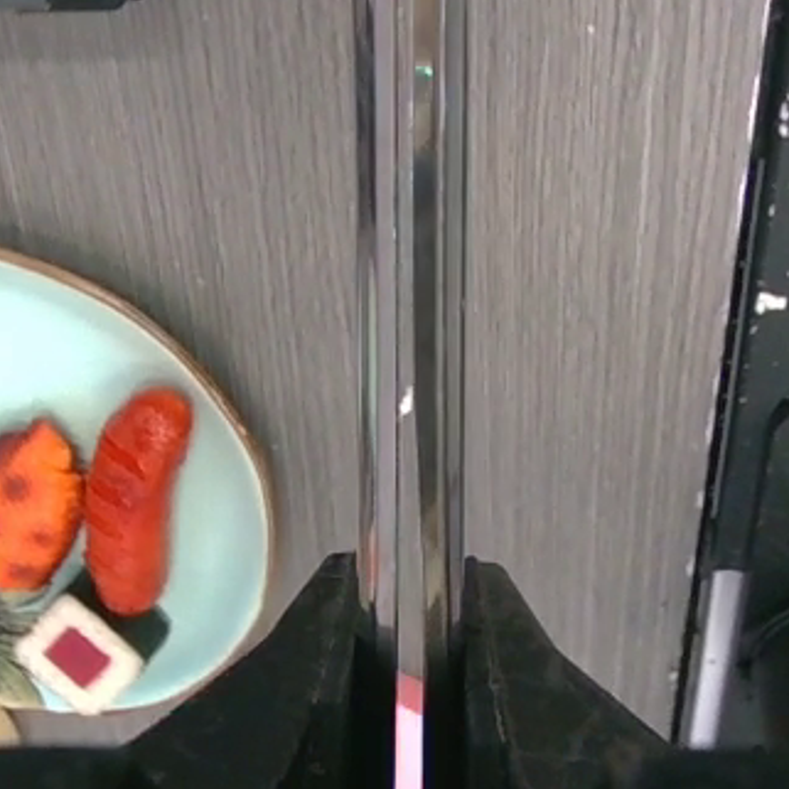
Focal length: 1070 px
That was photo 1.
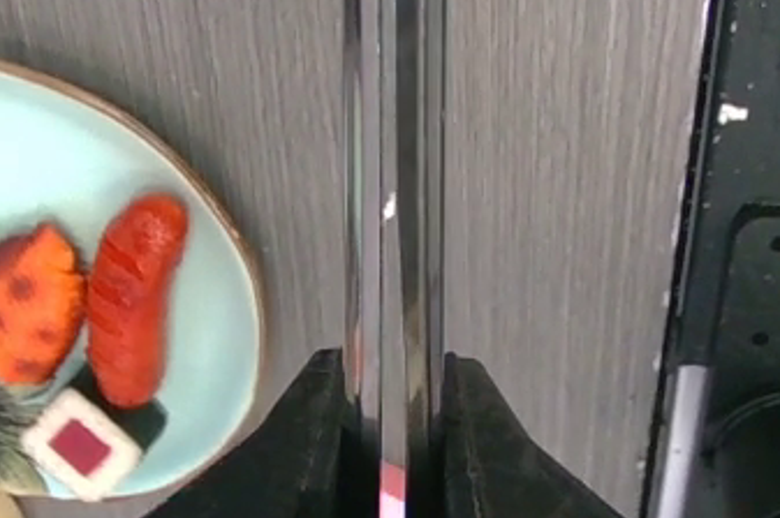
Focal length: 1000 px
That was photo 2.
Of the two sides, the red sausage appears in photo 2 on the left.
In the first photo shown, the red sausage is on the left.
